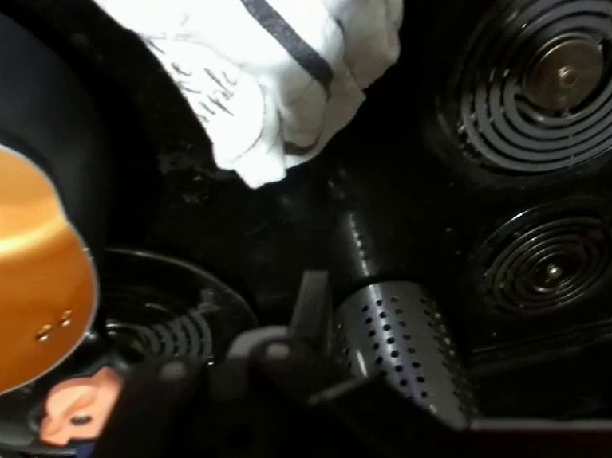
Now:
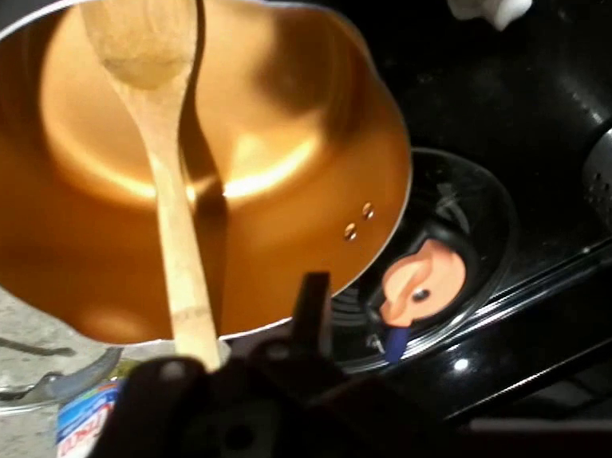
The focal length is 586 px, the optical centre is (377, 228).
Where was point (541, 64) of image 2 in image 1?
[306, 217]
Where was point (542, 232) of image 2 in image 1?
hidden
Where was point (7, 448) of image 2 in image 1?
out of view
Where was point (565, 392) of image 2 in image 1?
out of view
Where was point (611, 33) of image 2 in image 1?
[373, 211]
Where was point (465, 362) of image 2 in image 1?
out of view
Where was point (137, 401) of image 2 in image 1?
on the gripper
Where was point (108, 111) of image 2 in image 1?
out of view
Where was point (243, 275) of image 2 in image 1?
out of view
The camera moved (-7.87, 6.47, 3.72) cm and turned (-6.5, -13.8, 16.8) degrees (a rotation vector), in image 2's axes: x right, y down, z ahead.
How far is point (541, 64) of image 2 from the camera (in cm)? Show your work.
In image 1: (306, 217)
Lens distortion: small
Without the rotation = (306, 217) rotated by (6.5, 13.8, -16.8) degrees = (436, 151)
Shift in x = 436 - 541 = -105 px
Pixels from centre = 436 - 377 = 59 px
Depth = (focal length · move right - pixels from centre · move ahead) / shift = (586 · (-7.87) - 59 · 3.72) / (-105) = (-4611.82 - 219.48) / (-105) = -4831.3 / (-105) = 46.0 cm
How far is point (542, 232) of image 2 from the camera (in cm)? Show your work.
In image 1: hidden, so can't triangulate
Estimated depth ≈ 61.7 cm
